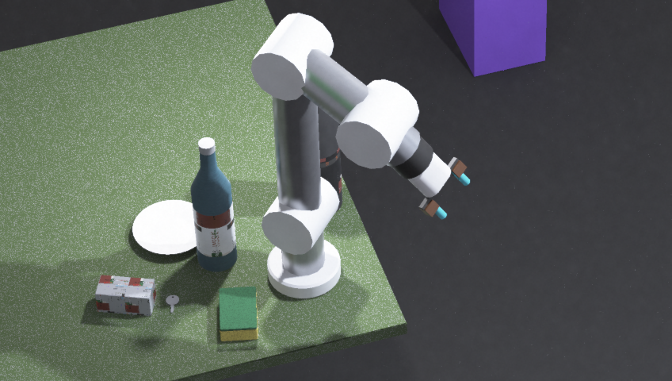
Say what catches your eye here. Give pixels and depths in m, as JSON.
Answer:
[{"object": "plate", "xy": [166, 227], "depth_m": 4.984}, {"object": "bottle", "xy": [213, 213], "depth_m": 4.789}]

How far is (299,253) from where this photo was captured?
4762mm

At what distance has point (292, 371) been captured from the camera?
18.406 ft

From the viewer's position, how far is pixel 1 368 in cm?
474.0

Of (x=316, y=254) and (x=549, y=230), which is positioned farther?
(x=549, y=230)

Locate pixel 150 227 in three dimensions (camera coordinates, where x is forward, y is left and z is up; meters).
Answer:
(4.984, 0.359, -0.072)

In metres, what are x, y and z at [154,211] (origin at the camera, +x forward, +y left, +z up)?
(5.002, 0.353, -0.041)

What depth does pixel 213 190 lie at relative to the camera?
15.622 feet

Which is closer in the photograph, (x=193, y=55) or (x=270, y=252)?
(x=270, y=252)

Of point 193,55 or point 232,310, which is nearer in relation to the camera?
point 232,310

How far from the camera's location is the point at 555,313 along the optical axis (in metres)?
5.71

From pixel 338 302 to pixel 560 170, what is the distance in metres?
1.34

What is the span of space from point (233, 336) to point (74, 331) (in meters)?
0.30

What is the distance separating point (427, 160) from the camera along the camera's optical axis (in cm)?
445.9

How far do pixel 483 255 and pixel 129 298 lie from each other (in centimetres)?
127.1

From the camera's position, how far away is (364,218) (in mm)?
5940

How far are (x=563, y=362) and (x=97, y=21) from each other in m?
1.62

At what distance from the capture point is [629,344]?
562.9cm
